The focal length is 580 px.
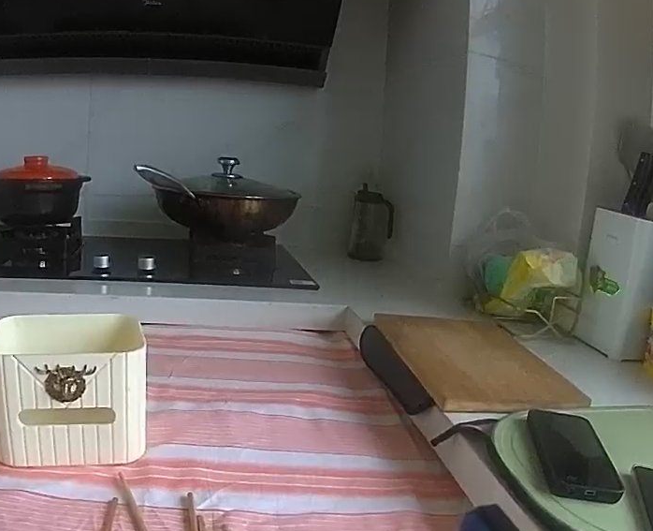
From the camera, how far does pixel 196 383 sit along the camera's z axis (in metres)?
0.755

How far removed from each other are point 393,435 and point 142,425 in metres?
0.310

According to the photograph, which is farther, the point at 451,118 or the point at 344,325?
the point at 451,118

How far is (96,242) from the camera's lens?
1.325 meters

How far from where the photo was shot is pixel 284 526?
1.583 feet

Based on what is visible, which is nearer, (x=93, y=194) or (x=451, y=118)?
(x=451, y=118)

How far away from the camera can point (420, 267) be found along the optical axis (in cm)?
129.6

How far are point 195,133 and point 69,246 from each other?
48.5 centimetres

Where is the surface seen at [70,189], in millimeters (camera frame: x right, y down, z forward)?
(-543, -175, 1147)

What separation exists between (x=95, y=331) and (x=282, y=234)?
985 mm

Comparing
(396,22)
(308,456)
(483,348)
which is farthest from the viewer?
(396,22)

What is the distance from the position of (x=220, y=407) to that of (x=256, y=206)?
0.561m

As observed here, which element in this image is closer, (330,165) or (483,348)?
(483,348)

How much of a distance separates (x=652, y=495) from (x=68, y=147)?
1461 millimetres

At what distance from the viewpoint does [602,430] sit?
1.926 feet

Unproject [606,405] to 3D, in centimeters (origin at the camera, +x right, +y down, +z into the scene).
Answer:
(40.0, 17.9, 72.1)

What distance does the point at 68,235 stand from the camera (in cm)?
117.4

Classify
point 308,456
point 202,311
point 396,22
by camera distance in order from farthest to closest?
1. point 396,22
2. point 202,311
3. point 308,456

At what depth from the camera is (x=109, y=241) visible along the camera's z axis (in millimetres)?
1365

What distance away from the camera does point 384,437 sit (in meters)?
0.680

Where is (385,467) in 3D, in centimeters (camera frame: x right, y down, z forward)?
(7.1, 22.1, 61.1)

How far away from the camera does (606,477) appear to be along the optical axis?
469 millimetres

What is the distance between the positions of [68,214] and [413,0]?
0.987m
